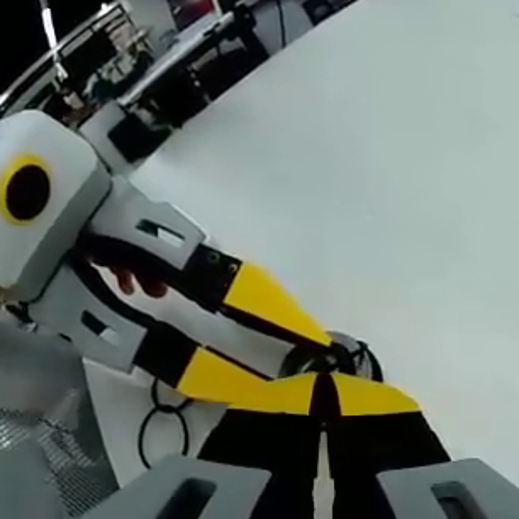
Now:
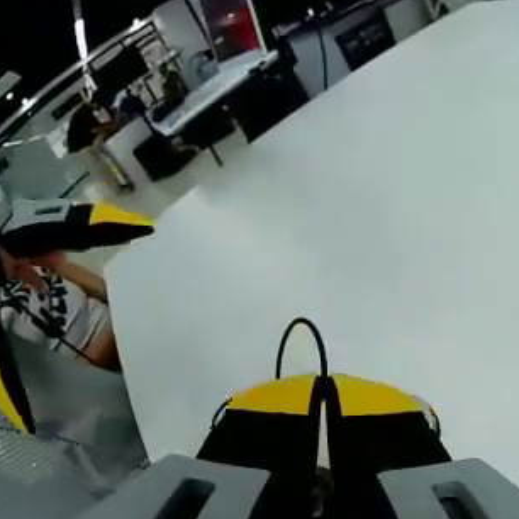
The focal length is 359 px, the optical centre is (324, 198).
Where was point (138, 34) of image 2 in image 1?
[106, 18]
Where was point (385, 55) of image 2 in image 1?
[351, 6]
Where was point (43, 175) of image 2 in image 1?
hidden
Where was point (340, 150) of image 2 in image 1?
[298, 99]
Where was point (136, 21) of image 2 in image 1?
[104, 5]
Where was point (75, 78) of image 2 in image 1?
[46, 69]
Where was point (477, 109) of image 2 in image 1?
[439, 47]
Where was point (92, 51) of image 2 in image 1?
[61, 39]
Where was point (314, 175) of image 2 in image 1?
[272, 125]
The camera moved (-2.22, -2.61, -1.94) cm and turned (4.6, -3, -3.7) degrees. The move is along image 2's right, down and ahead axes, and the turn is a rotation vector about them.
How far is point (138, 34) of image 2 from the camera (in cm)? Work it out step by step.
Same point in image 1: (106, 18)
Lens distortion: too large to triangulate
Estimated depth ≈ 437.4 cm
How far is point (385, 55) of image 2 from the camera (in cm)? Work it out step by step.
Same point in image 1: (351, 6)
Lens distortion: too large to triangulate
Estimated depth ≈ 76.5 cm
